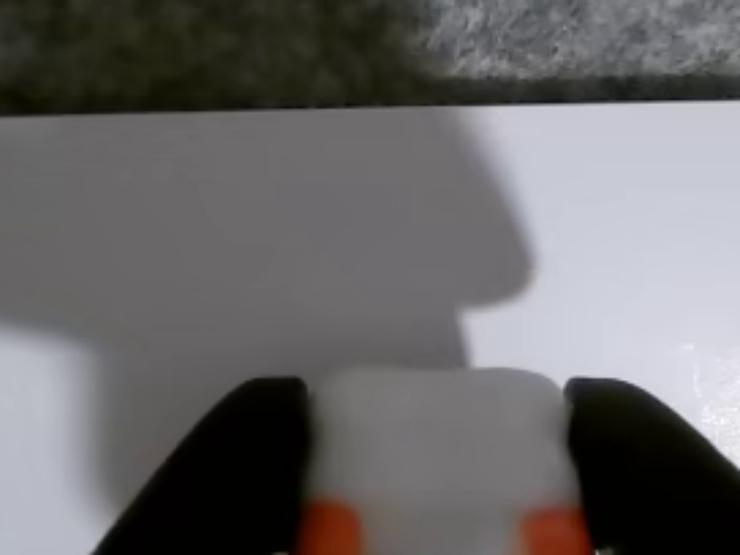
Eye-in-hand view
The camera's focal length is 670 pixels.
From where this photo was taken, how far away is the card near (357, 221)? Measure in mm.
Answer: about 109mm
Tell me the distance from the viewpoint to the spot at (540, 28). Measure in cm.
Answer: about 9.7cm
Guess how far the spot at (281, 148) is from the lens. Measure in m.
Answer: about 0.102m
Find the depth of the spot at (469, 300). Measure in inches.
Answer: about 4.6in
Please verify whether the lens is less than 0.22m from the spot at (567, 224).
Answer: yes
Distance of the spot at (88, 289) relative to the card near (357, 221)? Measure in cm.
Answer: about 4.5cm
